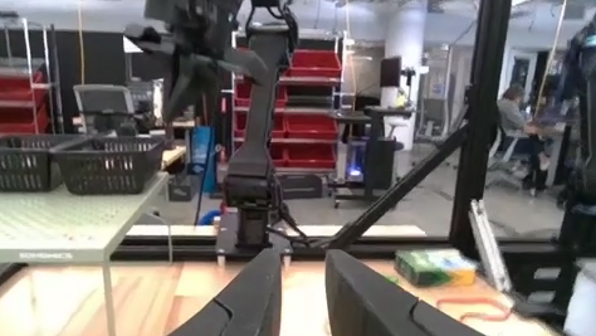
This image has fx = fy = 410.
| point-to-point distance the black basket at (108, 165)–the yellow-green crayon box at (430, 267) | 47.1 cm |
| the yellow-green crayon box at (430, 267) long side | 12.1 cm |
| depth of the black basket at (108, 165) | 46.4 cm |
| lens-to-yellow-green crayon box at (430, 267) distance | 60.9 cm |
